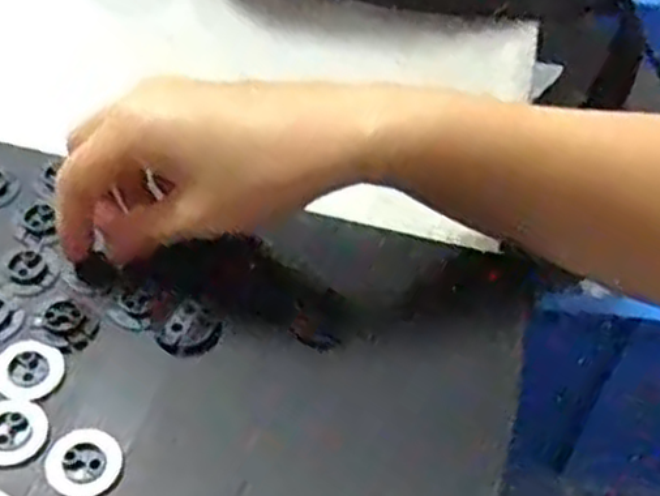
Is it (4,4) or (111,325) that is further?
(4,4)

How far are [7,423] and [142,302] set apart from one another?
7.7 centimetres

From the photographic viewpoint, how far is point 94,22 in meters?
0.55

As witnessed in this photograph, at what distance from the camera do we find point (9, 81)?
1.717 feet

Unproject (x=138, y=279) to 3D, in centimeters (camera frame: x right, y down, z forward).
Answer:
(-8.5, 1.4, 41.0)

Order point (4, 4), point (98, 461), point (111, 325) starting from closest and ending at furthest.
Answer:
point (98, 461), point (111, 325), point (4, 4)

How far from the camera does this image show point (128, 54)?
53.4 centimetres

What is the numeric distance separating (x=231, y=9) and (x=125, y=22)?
6.2cm

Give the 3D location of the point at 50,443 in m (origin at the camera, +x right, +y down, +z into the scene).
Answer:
(-0.111, 0.077, 0.362)

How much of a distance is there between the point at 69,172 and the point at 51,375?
0.08 meters

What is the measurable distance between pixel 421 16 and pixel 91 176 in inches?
9.98

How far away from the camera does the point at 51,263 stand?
0.42 meters

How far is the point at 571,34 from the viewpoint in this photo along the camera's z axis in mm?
579

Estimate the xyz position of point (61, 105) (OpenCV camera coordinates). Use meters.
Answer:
(-0.150, -0.079, 0.518)

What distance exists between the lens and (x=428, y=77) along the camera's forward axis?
542 millimetres

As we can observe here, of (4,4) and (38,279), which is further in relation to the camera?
(4,4)

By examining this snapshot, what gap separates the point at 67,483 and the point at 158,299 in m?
0.09

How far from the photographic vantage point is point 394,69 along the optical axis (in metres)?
0.54

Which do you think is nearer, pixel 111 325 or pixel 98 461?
pixel 98 461

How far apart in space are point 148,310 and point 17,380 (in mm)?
62

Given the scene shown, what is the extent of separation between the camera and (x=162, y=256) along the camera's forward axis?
41.5 centimetres

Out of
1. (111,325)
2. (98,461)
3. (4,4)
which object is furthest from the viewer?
(4,4)

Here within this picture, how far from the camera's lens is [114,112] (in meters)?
0.37
